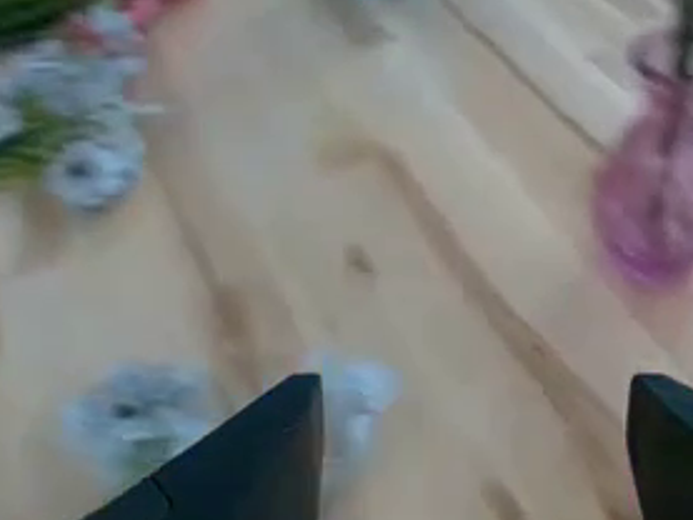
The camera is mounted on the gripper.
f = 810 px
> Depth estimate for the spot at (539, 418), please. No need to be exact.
~13 in
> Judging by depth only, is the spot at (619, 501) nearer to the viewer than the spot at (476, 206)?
yes
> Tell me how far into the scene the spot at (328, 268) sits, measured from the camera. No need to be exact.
~16 in
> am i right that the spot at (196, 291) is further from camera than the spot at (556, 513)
yes
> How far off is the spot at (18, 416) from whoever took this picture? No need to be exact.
~15 in
